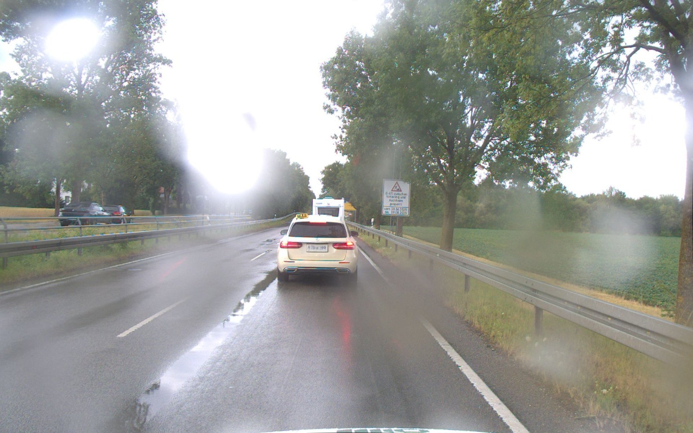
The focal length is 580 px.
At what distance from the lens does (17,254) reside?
13.4 metres

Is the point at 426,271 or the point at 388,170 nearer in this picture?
the point at 426,271

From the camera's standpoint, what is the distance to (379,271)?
16.1m

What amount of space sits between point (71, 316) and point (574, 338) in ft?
23.1

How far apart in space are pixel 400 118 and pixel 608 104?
10368 millimetres

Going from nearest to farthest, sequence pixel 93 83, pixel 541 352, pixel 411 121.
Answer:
1. pixel 541 352
2. pixel 411 121
3. pixel 93 83

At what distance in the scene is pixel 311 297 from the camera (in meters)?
11.3

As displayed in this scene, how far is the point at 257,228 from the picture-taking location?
55.2 m

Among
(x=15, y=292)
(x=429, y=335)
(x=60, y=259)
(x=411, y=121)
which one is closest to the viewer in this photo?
(x=429, y=335)

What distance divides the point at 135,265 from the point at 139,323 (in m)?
9.41

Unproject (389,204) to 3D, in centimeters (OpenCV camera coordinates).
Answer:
(272, -57, 4240)

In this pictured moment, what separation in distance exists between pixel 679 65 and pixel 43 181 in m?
47.7

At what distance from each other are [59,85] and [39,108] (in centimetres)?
563

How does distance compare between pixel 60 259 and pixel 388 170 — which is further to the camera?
pixel 388 170

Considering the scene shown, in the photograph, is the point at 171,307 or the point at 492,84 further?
the point at 492,84

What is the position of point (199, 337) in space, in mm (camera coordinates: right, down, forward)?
(-1904, 1480, 7268)

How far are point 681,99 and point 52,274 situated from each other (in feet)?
44.7

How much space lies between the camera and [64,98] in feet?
182

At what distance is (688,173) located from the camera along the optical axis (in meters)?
9.64

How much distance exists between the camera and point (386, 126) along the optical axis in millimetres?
25240

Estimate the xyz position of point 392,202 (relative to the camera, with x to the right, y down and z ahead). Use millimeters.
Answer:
(2972, -715, 42418)

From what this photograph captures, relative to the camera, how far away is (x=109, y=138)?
2100 inches

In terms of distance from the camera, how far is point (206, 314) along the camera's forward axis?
8866 millimetres
